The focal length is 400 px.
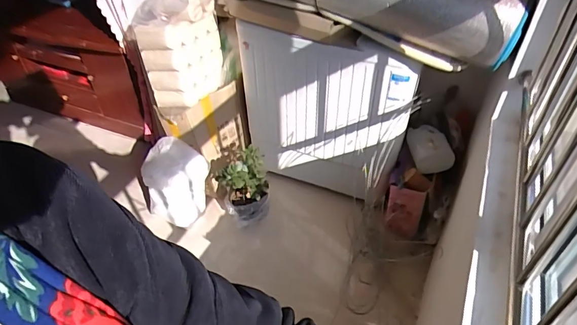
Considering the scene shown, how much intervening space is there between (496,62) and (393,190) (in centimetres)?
61.6

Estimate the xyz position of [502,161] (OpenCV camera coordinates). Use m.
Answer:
(0.615, -0.002, 1.152)

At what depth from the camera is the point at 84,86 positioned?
197.6 cm

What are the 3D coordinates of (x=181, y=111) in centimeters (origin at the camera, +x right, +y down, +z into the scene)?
(-40.9, -19.3, 153.0)

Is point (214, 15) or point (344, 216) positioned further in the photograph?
point (344, 216)

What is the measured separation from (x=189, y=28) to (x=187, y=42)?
50 mm

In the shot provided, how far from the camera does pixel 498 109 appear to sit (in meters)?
1.29

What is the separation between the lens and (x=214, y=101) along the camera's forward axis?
5.365ft

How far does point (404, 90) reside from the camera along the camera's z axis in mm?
1417

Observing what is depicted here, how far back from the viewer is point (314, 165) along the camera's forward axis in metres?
1.82

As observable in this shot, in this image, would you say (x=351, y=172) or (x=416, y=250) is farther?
(x=351, y=172)

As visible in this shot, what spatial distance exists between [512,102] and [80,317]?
51.97 inches

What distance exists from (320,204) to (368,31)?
934 millimetres

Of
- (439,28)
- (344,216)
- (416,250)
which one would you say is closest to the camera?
(439,28)

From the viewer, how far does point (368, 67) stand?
1.40 m

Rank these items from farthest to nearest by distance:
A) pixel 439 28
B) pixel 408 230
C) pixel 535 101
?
pixel 408 230 > pixel 439 28 > pixel 535 101

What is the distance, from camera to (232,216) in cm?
176.0

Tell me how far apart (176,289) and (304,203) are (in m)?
1.75

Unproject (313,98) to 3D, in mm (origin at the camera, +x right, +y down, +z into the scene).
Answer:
(100, -253, 1593)

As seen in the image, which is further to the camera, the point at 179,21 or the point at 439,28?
the point at 179,21

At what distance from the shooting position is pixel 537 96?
1.06 m

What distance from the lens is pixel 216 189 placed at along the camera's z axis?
1.80 m

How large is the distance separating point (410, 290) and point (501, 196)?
1.972ft
